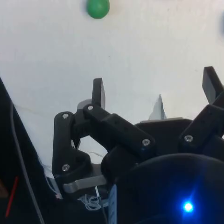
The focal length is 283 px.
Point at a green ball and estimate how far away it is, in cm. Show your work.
Pixel: (97, 8)
Endpoints: (86, 9), (109, 9)
Apparent size = 109 - 86 = 23 px
Physical size ≈ 4.2 cm
Depth = focal length · physical size / apparent size = 283 · 4.2 / 23 = 51.7 cm
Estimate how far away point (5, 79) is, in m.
0.671
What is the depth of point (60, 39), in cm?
59.2
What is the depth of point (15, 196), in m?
1.156
